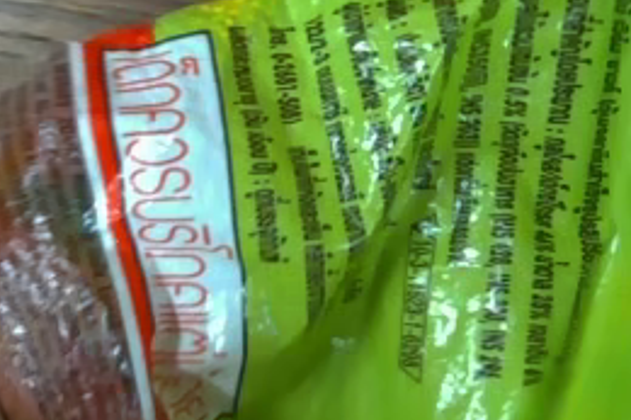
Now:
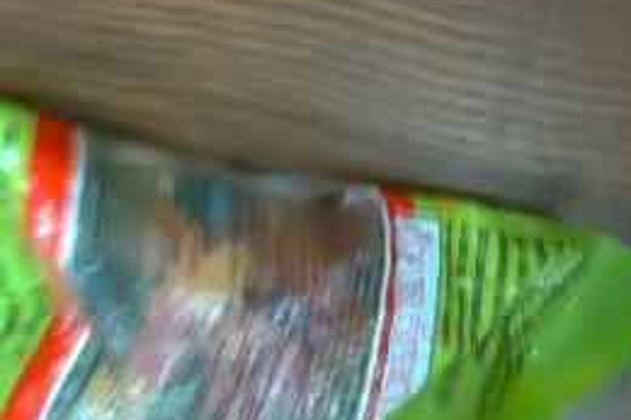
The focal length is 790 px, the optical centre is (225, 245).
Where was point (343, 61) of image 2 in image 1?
out of view
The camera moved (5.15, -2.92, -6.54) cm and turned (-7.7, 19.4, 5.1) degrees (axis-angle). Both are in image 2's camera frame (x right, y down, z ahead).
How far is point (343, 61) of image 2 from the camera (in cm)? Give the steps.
Match in image 1: out of view, so can't triangulate
Depth by eye ≈ 17.3 cm
